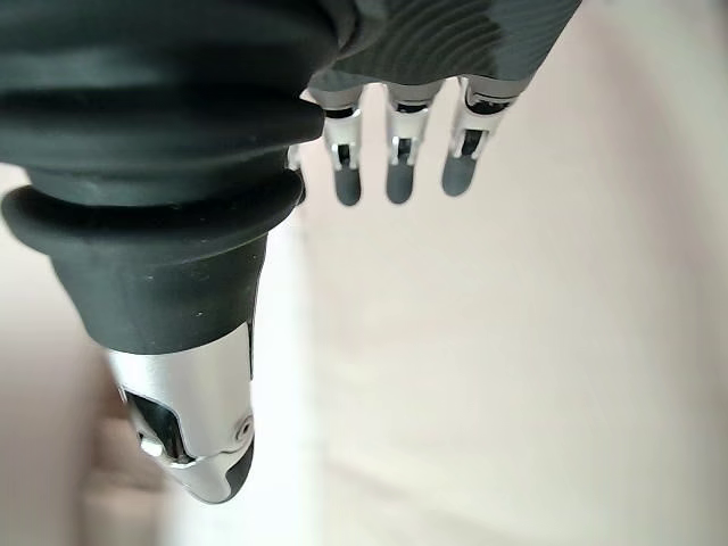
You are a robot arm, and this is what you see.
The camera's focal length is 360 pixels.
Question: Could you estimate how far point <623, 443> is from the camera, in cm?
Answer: 27.8 centimetres

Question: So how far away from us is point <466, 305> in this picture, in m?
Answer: 0.385 metres

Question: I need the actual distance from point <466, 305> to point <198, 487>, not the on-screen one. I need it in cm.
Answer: 33.9 centimetres

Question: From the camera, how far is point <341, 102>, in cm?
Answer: 12.5 centimetres

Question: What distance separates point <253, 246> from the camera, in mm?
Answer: 63 millimetres

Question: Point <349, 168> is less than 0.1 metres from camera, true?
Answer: No

